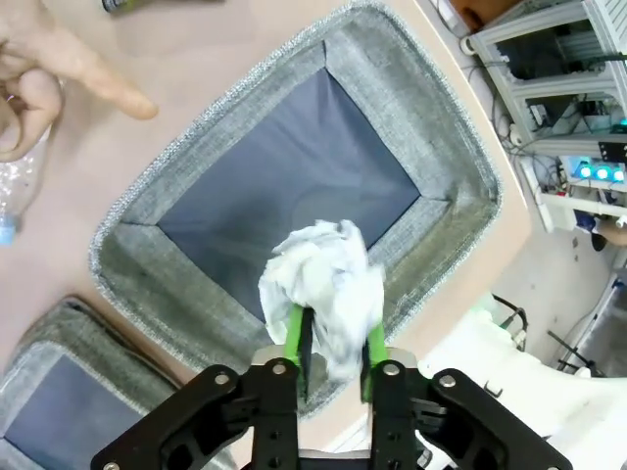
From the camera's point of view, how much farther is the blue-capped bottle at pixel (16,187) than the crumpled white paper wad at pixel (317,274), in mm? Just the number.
89
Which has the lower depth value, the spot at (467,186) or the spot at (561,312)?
spot at (467,186)
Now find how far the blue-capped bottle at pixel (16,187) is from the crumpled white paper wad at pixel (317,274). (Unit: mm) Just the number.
278
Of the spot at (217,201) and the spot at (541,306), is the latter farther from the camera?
Yes
